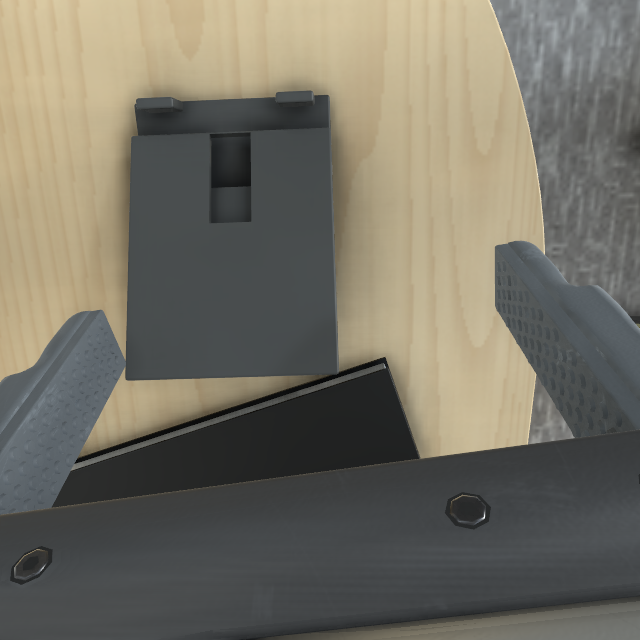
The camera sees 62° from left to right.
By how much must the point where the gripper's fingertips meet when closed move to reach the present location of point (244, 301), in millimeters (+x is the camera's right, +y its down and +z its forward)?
(-22, -3, 42)

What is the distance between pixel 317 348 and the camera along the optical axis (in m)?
0.191

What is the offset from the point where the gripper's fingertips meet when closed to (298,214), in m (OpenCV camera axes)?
(-0.002, -0.036, 0.046)

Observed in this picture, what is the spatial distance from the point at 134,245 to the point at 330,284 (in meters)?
0.075

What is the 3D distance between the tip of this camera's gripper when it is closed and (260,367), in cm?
4.6

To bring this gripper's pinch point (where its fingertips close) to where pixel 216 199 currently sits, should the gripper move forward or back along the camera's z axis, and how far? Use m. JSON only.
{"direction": "forward", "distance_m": 0.052}

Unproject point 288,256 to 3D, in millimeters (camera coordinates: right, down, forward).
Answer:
(-12, -24, 196)

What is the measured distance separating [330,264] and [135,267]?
0.073 m

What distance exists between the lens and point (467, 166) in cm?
21.7

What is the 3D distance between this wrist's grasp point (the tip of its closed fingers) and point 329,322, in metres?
0.041

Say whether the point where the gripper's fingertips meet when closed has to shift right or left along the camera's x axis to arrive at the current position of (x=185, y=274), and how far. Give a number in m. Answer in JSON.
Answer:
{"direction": "left", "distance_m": 0.044}

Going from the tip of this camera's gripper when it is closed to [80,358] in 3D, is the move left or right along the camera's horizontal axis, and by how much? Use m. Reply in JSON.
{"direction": "left", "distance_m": 0.055}

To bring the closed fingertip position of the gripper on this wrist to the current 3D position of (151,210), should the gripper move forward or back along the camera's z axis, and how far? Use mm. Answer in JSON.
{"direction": "forward", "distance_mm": 48}

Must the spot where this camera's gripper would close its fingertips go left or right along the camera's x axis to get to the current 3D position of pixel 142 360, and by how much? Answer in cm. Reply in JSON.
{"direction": "left", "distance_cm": 5.9}

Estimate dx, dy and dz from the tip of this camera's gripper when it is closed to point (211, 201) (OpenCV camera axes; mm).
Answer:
(-36, -42, 52)

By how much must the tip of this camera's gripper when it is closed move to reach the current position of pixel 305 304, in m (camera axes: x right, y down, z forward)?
(0.001, -0.002, 0.041)

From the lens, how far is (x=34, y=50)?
207 millimetres

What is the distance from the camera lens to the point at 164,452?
241mm

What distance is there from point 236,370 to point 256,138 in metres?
0.089

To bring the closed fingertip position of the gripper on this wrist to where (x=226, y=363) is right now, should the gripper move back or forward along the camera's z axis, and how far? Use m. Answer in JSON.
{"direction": "forward", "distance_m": 0.038}
